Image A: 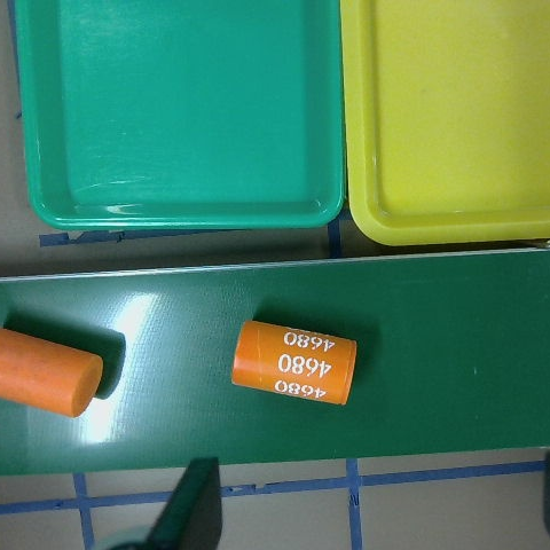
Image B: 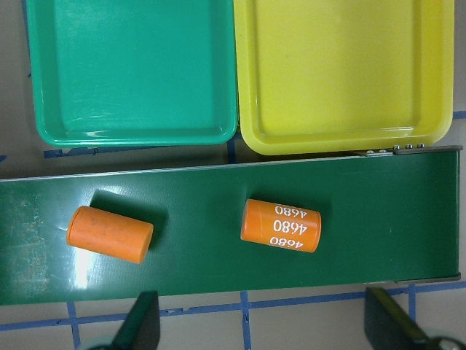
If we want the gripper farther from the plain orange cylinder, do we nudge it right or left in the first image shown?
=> Right
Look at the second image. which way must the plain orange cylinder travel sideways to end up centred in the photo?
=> Right
